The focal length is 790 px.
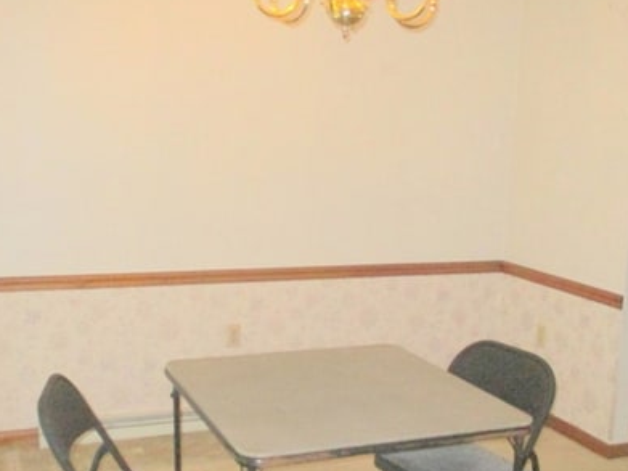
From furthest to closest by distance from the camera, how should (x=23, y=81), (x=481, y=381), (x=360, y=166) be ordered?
1. (x=360, y=166)
2. (x=23, y=81)
3. (x=481, y=381)

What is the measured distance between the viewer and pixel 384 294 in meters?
4.07

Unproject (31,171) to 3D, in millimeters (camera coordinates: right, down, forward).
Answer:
(-1217, -276, 3379)

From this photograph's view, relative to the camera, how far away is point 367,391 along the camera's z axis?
91.7 inches

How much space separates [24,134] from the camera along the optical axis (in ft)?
11.0

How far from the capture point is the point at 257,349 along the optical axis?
3.84 metres

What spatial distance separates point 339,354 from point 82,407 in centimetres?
89

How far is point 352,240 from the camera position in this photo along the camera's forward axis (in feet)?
13.0

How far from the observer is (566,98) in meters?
3.90

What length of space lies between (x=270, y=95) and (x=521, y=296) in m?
1.69

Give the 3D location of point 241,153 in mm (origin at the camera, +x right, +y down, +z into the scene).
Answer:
(-339, -383, 3697)

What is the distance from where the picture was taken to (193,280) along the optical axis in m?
3.68

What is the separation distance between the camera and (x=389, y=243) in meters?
4.06

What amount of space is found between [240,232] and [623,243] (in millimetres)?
1750

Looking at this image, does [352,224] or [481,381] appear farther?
[352,224]

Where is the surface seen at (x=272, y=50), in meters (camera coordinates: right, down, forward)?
(-0.20, -0.86, 3.70)

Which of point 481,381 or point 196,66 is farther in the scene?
point 196,66

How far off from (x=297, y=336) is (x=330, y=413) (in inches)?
70.4

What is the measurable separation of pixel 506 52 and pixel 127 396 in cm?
259

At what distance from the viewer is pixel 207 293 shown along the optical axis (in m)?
3.71

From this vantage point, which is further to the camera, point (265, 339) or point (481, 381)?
point (265, 339)

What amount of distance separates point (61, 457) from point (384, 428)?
800mm

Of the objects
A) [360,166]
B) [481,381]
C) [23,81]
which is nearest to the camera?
[481,381]
